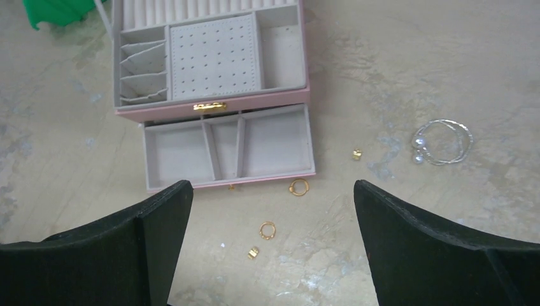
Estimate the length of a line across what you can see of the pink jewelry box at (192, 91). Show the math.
True span ~ 22.8 cm
Edge pixels: (114, 97), (308, 84)
Span in pixels = sqrt((308 - 114)**2 + (97 - 84)**2) = 194 px
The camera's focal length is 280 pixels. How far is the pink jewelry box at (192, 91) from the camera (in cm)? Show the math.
Depth = focal length * true span / span in pixels = 280 * 22.8 / 194 = 32.9 cm
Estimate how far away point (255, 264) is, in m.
0.360
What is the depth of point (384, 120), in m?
0.359
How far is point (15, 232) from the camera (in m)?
0.410
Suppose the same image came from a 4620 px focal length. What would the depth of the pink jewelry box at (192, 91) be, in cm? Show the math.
Depth = focal length * true span / span in pixels = 4620 * 22.8 / 194 = 543.0 cm
